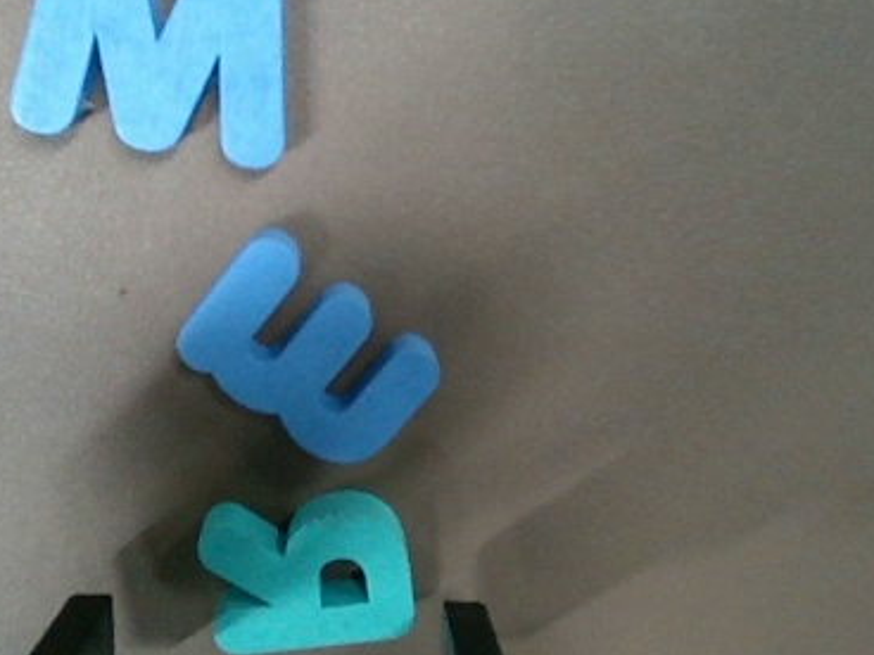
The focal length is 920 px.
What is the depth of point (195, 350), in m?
0.139
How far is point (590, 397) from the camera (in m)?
0.149
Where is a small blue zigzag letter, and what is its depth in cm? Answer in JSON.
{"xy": [96, 3], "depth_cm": 12.2}
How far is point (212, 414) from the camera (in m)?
0.149
